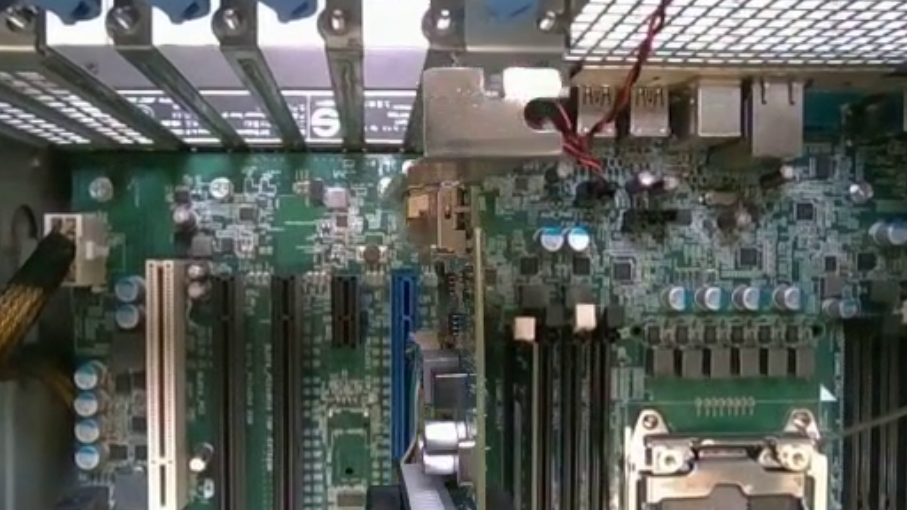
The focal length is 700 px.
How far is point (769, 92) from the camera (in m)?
0.217
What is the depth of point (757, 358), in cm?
24.2
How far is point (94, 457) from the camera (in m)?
0.234
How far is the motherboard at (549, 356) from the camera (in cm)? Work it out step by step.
Real size ≈ 27.2 cm
Endpoints: (77, 356), (845, 356)
Size in pixels = 845 - 77 = 768 px
Depth = focal length * real size / size in pixels = 700 * 27.2 / 768 = 24.8 cm
